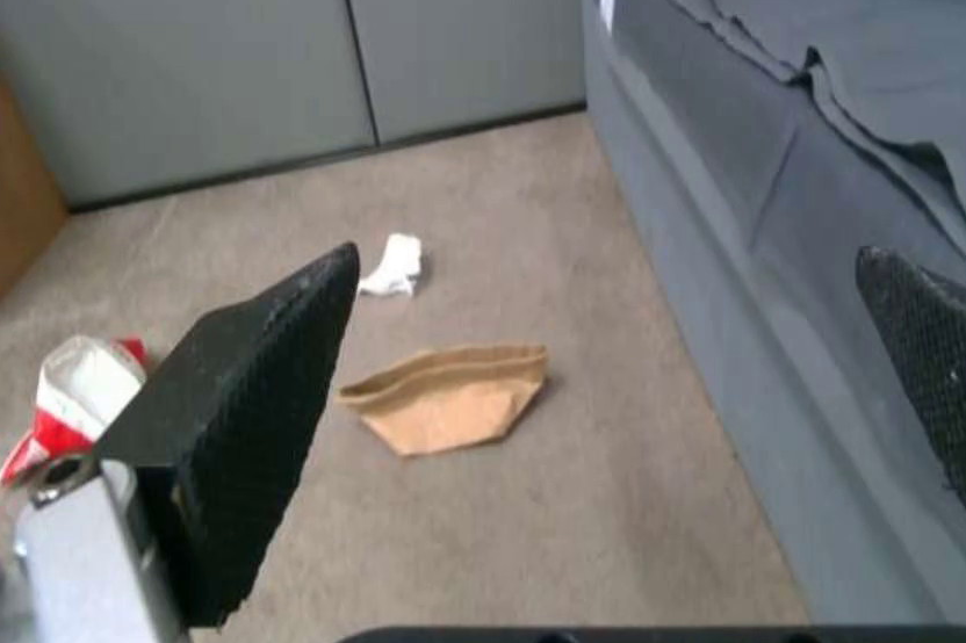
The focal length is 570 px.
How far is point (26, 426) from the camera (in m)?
0.656
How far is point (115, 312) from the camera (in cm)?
80.4
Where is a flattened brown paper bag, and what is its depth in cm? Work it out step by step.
Pixel: (446, 410)
Edges: (357, 415), (547, 381)
Apparent size = √((547 − 357)² + (415 − 381)²) = 193 px
Actual size ≈ 20.5 cm
Depth = focal length × actual size ÷ apparent size = 570 × 20.5 ÷ 193 = 60.5 cm
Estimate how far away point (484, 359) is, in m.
0.613
